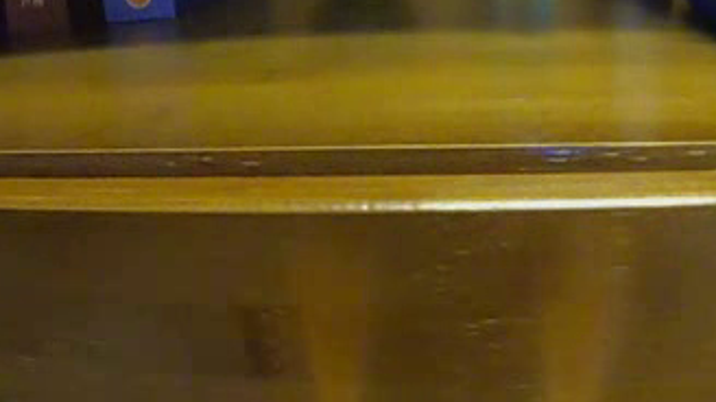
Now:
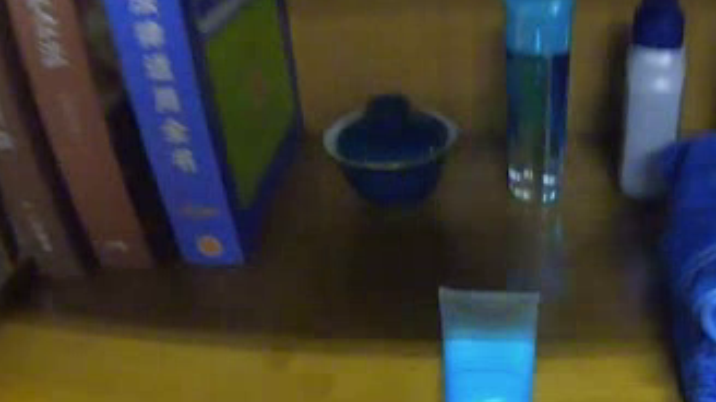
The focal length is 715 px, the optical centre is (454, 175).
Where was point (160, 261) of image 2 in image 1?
[77, 21]
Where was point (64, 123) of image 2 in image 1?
out of view
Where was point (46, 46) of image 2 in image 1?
out of view
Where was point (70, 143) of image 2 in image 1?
out of view
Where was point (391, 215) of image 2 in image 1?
out of view
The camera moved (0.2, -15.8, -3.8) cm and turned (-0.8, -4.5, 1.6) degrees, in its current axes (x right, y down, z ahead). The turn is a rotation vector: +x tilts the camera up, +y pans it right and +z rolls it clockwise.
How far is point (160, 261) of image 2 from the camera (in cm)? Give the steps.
In image 1: (77, 21)
Lens distortion: too large to triangulate
Depth by eye ~ 40.4 cm
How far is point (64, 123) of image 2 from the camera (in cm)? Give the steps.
In image 1: out of view, so can't triangulate
Depth by eye ~ 35.3 cm
